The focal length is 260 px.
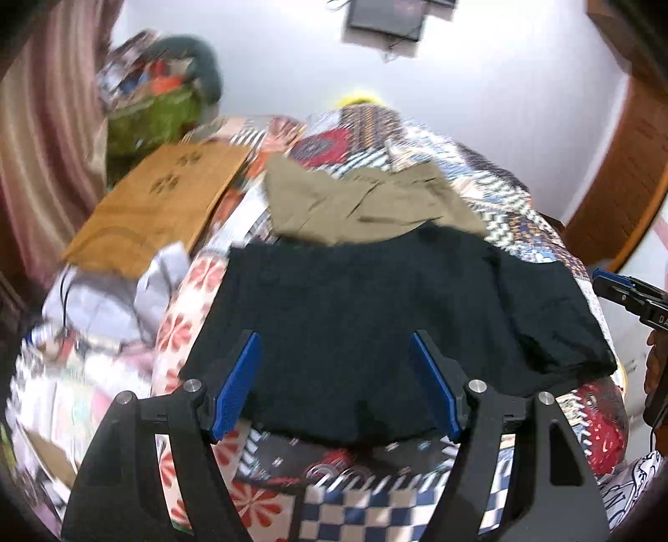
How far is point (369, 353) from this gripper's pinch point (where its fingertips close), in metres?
0.08

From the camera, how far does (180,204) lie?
1.429 feet

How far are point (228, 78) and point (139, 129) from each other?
1.953 ft

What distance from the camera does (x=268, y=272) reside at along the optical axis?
0.24m

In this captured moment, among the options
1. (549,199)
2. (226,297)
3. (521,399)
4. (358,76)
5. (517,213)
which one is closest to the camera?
(521,399)

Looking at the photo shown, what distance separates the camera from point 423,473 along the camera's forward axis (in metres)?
0.12

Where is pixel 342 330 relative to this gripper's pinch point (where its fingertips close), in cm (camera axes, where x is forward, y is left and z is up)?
(8.2, -0.6, -1.7)

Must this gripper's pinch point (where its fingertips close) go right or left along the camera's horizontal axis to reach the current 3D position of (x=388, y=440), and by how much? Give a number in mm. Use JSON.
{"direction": "right", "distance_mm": 37}

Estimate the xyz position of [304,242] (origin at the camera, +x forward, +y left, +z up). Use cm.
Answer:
(32.4, 3.9, 3.5)

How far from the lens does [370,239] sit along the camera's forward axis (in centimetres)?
32.2

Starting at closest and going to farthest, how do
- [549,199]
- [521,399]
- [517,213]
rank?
[521,399]
[517,213]
[549,199]

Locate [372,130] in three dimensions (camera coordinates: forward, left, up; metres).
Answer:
(0.583, -0.094, 0.355)

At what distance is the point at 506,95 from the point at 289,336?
1837mm

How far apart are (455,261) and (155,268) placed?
380mm

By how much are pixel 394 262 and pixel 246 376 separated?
0.669ft

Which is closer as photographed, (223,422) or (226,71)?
(223,422)

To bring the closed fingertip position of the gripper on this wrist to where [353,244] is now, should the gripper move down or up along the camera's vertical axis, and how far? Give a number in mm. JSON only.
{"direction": "up", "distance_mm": 62}

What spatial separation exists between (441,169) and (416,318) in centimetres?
35.5

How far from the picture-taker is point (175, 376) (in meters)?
0.17

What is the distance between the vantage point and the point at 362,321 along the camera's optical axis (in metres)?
0.22

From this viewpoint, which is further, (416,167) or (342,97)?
(342,97)

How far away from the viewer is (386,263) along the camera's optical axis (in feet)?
0.86

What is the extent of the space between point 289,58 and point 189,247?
1323mm

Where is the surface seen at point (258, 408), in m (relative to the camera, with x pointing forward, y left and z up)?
(0.156, 0.055, -0.099)

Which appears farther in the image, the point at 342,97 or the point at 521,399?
the point at 342,97

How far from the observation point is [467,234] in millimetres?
287

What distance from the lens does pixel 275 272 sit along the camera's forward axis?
24.7 centimetres
